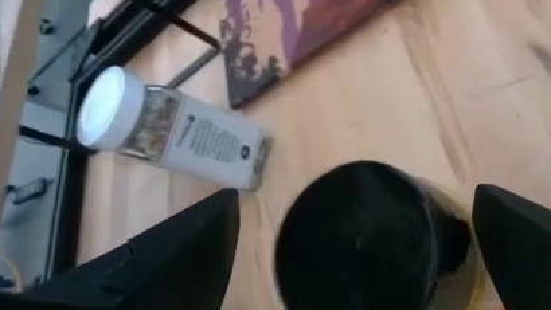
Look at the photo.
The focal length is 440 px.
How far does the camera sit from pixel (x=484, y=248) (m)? 0.098 m.
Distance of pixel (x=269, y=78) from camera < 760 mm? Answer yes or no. Yes.
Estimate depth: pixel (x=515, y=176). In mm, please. 182 mm.
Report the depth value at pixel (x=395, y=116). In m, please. 0.234 m.
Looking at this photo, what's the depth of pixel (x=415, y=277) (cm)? 9.0 cm.
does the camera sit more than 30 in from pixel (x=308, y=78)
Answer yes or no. No.
